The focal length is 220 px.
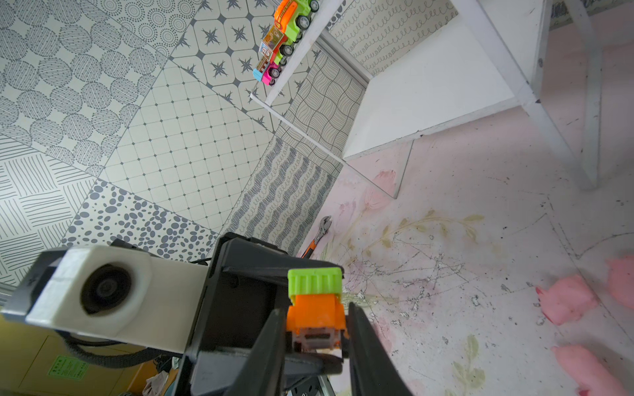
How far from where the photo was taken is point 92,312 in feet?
0.32

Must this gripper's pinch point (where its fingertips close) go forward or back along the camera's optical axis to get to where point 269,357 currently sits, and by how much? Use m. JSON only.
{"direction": "back", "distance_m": 0.027}

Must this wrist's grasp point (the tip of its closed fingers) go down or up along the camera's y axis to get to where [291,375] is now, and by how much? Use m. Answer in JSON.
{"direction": "down", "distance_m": 0.026}

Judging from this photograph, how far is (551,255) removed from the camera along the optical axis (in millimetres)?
254

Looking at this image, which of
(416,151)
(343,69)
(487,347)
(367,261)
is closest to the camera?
(487,347)

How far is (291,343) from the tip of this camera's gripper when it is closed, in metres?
0.01

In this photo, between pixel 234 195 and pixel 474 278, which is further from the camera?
pixel 234 195

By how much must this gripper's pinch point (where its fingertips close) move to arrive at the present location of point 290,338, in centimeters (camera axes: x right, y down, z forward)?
(-1.1, 0.8, 0.2)

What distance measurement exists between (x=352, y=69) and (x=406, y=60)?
43.4 cm

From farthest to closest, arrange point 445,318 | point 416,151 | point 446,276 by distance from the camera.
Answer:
point 416,151 > point 446,276 > point 445,318

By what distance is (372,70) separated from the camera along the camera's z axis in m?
0.76

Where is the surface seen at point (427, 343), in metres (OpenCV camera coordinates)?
(0.163, 0.200, 0.318)

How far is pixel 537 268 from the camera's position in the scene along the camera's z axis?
0.26 metres

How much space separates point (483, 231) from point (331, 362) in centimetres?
32.8

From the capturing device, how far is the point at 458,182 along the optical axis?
0.39m

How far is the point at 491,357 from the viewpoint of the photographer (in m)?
0.26

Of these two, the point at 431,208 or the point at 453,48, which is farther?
the point at 431,208

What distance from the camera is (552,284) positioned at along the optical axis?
9.58 inches

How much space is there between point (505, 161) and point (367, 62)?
55.0 cm

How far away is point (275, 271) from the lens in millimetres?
130

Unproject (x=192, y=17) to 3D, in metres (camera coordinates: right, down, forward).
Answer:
(-0.335, -0.451, 0.608)

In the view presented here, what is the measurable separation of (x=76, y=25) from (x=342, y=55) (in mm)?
703

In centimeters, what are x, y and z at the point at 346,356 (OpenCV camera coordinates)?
(1.6, 7.2, 10.4)

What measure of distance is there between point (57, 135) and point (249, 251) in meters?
0.73

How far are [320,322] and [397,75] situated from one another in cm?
42.3

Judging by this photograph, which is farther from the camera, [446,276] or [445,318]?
[446,276]

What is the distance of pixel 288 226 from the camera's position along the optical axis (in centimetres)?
79.8
